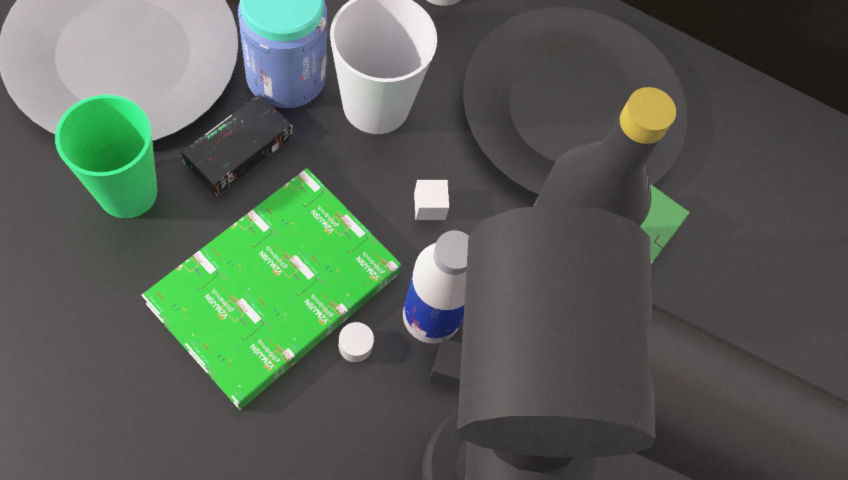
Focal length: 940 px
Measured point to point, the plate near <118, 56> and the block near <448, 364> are 428mm apart.
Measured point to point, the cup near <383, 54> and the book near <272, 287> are 247mm apart.
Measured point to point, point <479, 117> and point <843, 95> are 642mm apart.
